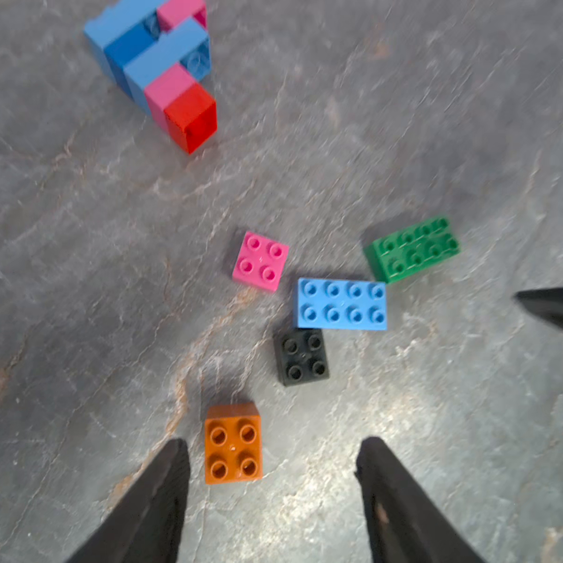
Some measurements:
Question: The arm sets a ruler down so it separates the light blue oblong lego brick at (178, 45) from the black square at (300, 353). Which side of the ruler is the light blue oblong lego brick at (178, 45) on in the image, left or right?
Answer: Left.

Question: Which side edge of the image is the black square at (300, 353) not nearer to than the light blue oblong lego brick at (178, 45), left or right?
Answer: Left.

